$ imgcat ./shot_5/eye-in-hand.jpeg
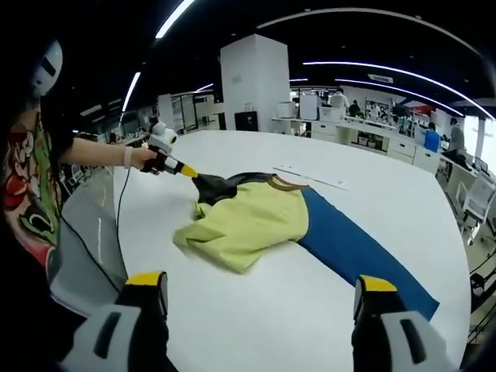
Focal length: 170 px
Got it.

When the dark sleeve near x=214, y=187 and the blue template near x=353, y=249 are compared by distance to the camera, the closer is the blue template.
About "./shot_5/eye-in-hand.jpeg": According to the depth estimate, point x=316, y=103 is 2127 millimeters from the camera.
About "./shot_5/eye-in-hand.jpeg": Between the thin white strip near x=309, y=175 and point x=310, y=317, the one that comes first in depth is point x=310, y=317.
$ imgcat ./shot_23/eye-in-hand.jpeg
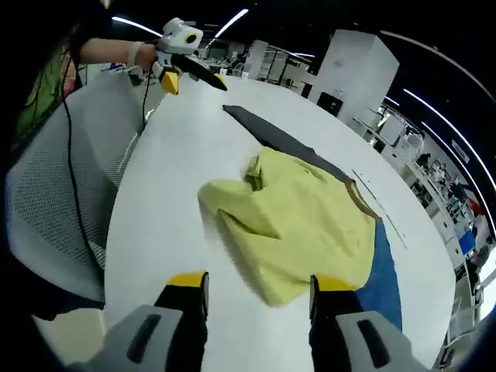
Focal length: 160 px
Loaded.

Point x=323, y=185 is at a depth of 313 millimeters.
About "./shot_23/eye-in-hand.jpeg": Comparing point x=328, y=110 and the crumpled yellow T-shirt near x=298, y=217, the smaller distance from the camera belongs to the crumpled yellow T-shirt near x=298, y=217.
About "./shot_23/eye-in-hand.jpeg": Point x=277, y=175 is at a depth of 249 millimeters.
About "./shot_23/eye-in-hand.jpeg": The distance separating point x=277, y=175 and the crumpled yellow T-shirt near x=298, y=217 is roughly 72 millimeters.
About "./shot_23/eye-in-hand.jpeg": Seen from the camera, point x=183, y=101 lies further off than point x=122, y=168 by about 263 millimeters.
